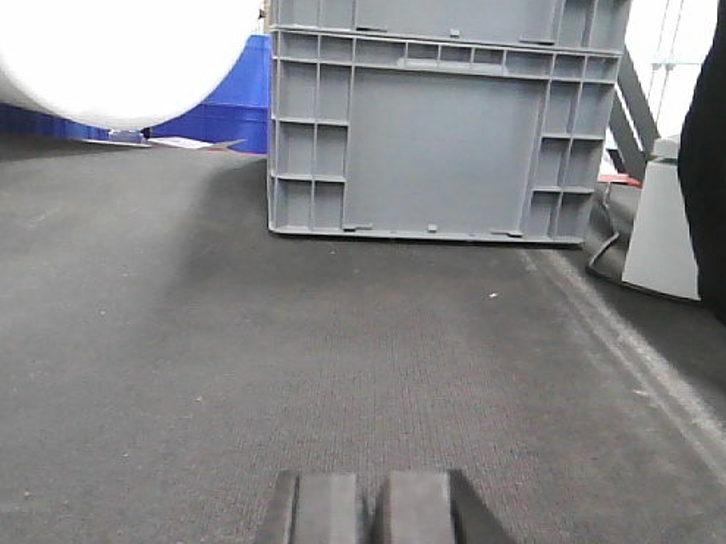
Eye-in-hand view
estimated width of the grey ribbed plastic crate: 21.9 centimetres.
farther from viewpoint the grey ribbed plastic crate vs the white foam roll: The white foam roll.
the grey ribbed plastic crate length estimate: 38.1 centimetres.
